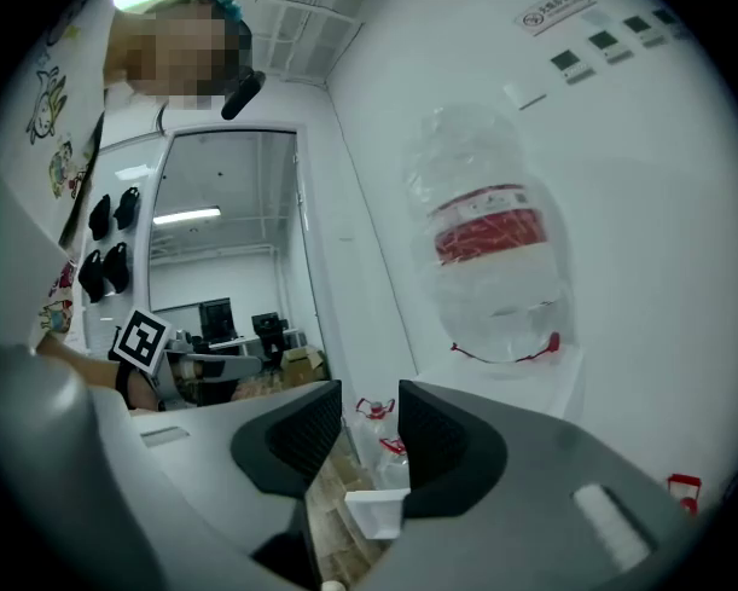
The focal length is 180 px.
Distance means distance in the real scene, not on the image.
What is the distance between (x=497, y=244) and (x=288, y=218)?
12.741 ft

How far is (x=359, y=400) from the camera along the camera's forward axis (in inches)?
36.99

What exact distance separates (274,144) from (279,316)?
3.346 meters

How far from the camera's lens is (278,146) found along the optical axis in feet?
6.796

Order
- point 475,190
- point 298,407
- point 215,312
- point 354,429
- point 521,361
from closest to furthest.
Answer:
1. point 298,407
2. point 475,190
3. point 521,361
4. point 354,429
5. point 215,312

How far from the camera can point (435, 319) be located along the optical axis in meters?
0.633

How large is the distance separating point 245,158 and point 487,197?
3.378 metres

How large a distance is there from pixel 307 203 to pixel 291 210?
2.488 meters

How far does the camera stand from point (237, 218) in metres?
3.046

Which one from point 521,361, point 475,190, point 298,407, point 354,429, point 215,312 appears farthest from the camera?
point 215,312

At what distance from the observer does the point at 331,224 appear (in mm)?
1003

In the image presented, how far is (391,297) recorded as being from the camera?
83.7 centimetres

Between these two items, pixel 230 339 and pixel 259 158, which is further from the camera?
pixel 230 339

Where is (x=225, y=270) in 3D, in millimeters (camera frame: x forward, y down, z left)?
(3550, -571, 3303)

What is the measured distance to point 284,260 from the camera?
4.015 metres

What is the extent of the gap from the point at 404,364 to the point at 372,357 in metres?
0.225

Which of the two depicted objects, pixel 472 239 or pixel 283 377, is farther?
pixel 283 377

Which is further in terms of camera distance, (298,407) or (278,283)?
(278,283)

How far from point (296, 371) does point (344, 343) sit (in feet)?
2.671

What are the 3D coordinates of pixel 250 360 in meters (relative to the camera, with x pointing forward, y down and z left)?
(0.206, 0.085, 0.153)

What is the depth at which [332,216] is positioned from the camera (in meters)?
1.009

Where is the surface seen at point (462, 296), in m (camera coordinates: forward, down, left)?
(0.274, 0.002, -0.149)

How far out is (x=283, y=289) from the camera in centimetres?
405.1
